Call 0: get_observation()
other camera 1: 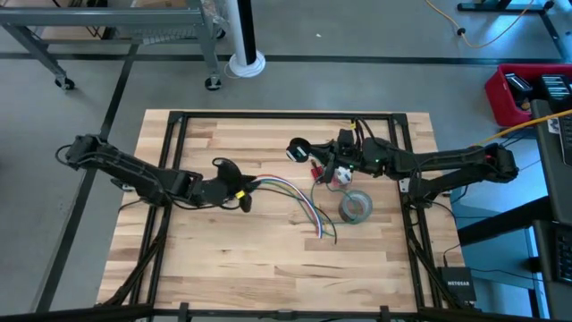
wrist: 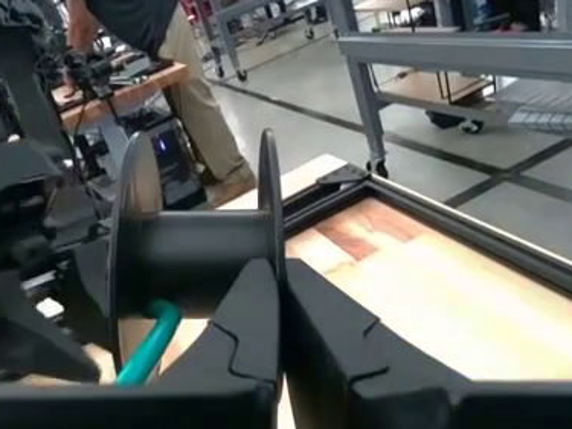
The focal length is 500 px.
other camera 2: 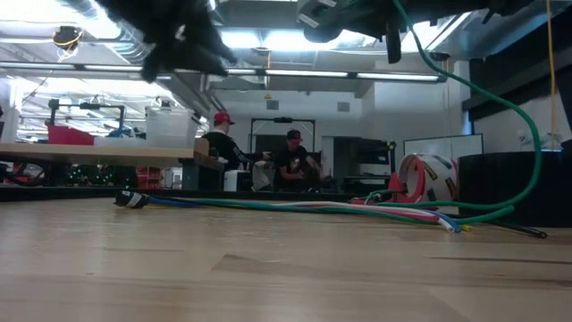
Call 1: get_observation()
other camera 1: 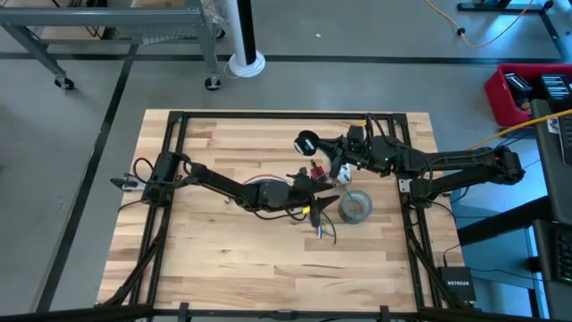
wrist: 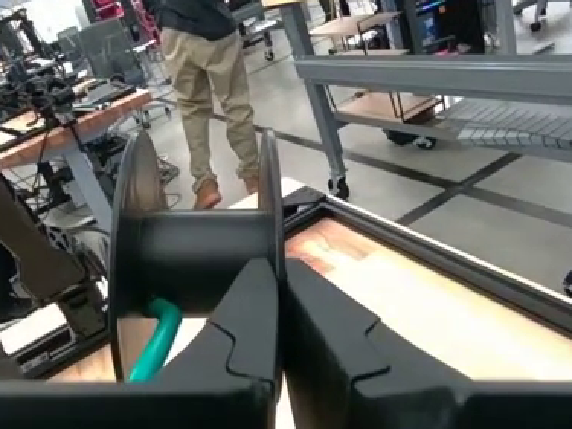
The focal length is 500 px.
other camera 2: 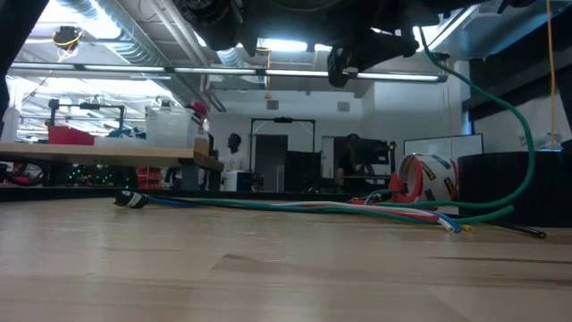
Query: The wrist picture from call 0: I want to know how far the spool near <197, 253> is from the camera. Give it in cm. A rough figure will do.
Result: 12
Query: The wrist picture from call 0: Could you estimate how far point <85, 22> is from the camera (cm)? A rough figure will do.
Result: 193
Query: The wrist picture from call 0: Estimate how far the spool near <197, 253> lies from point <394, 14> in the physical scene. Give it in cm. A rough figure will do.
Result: 200
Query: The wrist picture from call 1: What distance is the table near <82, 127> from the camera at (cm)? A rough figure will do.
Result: 191
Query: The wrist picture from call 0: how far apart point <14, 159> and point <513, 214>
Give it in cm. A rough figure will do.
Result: 194
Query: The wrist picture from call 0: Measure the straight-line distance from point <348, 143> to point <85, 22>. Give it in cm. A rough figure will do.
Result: 155
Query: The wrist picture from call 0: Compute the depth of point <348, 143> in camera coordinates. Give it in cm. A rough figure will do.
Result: 288
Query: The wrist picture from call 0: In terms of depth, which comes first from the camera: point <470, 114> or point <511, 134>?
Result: point <470, 114>
